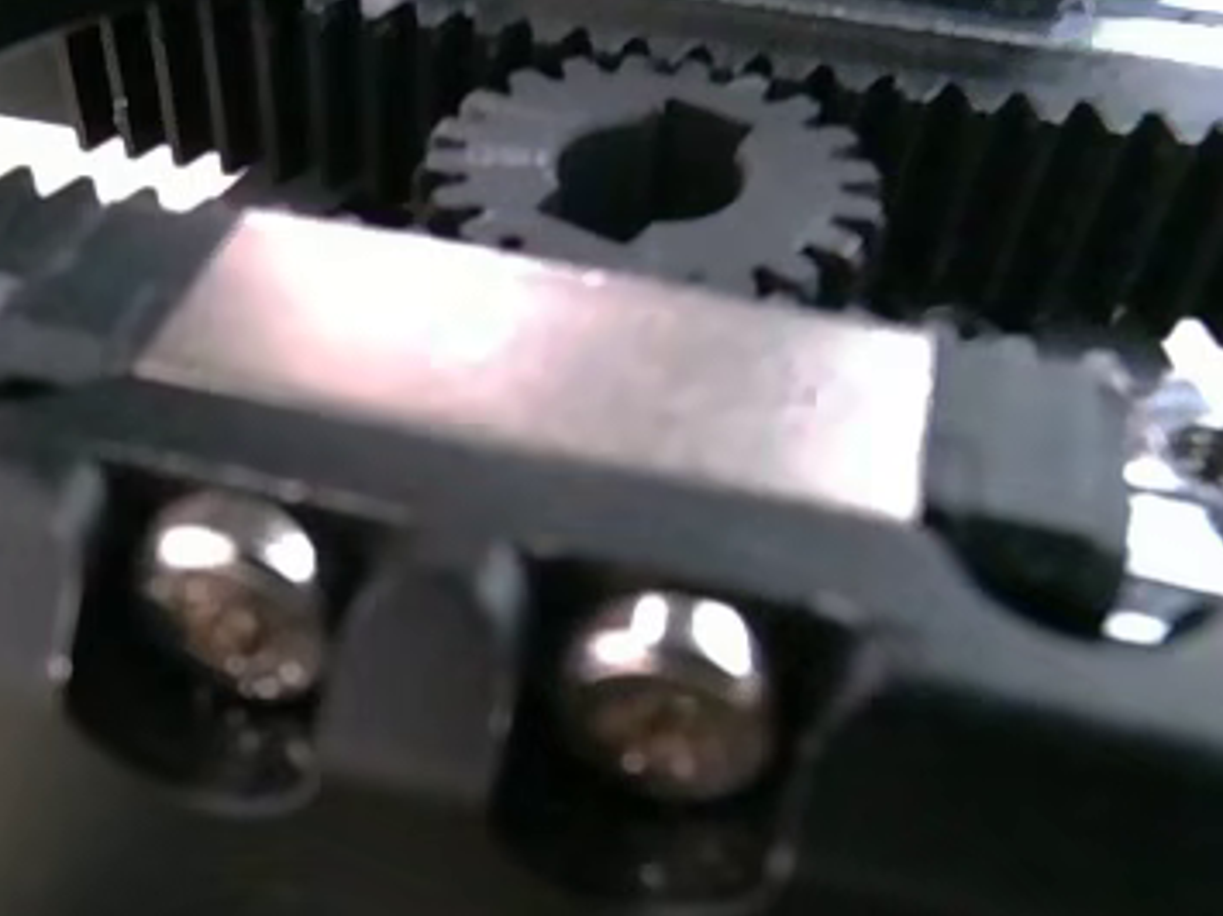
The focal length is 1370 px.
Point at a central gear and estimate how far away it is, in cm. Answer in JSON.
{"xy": [632, 163], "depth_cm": 6.6}
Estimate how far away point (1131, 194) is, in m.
0.066
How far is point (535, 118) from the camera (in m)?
0.064
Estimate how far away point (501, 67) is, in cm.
6.9
